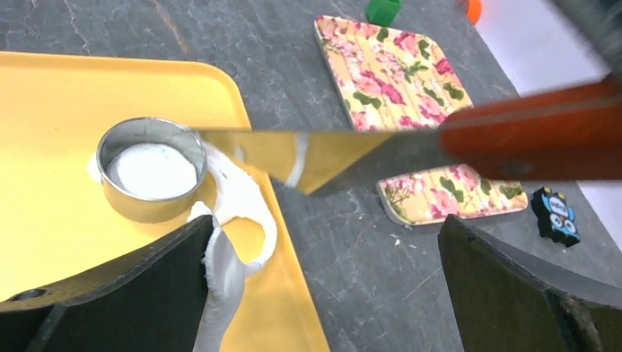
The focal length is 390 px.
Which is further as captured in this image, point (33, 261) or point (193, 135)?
point (193, 135)

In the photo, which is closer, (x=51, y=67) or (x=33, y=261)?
(x=33, y=261)

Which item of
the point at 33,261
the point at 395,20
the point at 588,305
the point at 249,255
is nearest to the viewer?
the point at 588,305

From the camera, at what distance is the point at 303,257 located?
0.318 metres

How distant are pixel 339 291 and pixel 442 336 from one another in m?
0.101

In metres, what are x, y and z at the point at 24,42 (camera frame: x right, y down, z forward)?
(-0.232, -0.108, 0.326)

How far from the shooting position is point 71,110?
0.306m

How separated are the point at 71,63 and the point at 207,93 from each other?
108mm

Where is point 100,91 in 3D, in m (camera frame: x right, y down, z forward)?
(-0.171, -0.069, 0.324)

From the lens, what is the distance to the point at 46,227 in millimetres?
256

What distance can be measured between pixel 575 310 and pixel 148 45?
0.398m

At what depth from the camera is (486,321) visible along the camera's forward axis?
101 millimetres

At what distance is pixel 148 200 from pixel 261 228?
0.295ft

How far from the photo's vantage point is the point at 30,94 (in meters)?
0.301

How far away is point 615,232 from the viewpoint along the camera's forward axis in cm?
52.9

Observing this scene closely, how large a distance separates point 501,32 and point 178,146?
65.2 cm

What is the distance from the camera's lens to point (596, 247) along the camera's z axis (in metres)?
0.485

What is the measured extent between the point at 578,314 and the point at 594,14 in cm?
5.4

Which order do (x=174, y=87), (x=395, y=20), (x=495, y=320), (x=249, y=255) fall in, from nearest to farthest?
(x=495, y=320) → (x=249, y=255) → (x=174, y=87) → (x=395, y=20)

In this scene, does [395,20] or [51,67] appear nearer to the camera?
[51,67]

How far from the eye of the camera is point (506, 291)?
0.090 metres

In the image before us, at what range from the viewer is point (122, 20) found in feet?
1.245

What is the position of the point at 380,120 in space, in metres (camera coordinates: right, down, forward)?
(0.080, -0.063, 0.443)
